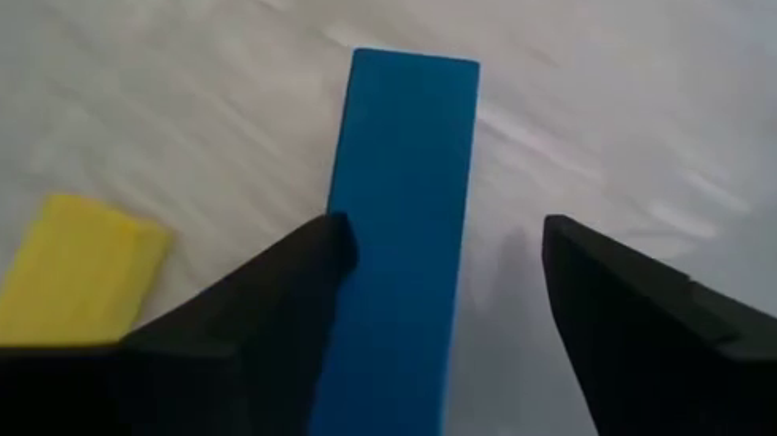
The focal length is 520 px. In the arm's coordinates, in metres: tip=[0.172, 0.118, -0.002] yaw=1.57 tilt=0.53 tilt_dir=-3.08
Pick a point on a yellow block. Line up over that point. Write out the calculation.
Yellow block: at (89, 256)
Going straight down, the gripper lands at: (445, 238)
Gap right in the picture: about -0.078 m
Gap up in the picture: about -0.004 m
Picture right, in the arm's axes = (cos(yaw), sin(yaw)) = (cos(1.57), sin(1.57)) = (0.001, 1.000)
Picture up, in the arm's axes = (-sin(yaw), cos(yaw)) = (-1.000, 0.001)
Move = gap right * picture right + gap up * picture up = -0.078 * (0.001, 1.000) + (-0.004) * (-1.000, 0.001) = (0.004, -0.078) m
New position = tip + move = (0.172, 0.118) + (0.004, -0.078) = (0.176, 0.040) m
Distance to move = sqrt(0.004^2 + (-0.078)^2) = 0.078 m
Lined up before moving (within 0.02 m)? 0.078 >= 0.02, so no
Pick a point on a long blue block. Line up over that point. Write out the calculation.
Long blue block: at (403, 157)
Going straight down, the gripper lands at: (445, 238)
Gap right in the picture: about -0.009 m
Gap up in the picture: about 0.016 m
Picture right, in the arm's axes = (cos(yaw), sin(yaw)) = (cos(1.57), sin(1.57)) = (0.001, 1.000)
Picture up, in the arm's axes = (-sin(yaw), cos(yaw)) = (-1.000, 0.001)
Move = gap right * picture right + gap up * picture up = -0.009 * (0.001, 1.000) + 0.016 * (-1.000, 0.001) = (-0.016, -0.009) m
New position = tip + move = (0.172, 0.118) + (-0.016, -0.009) = (0.156, 0.109) m
Distance to move = sqrt((-0.016)^2 + (-0.009)^2) = 0.018 m
Lined up before moving (within 0.02 m)? 0.018 < 0.02, so yes
